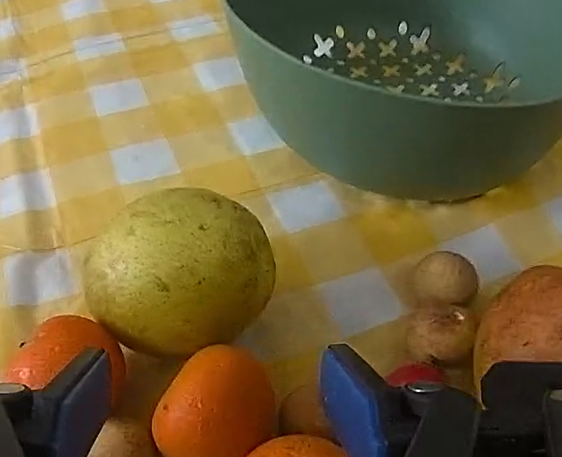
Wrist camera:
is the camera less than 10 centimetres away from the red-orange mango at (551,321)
No.
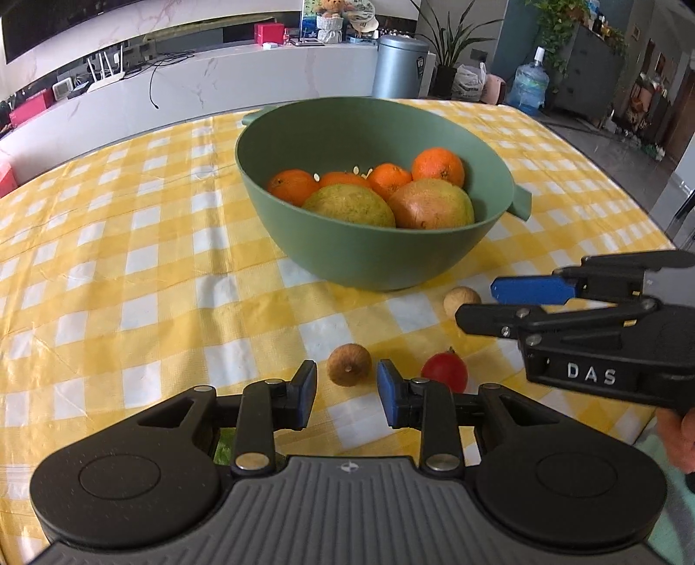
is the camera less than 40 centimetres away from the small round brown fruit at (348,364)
Yes.
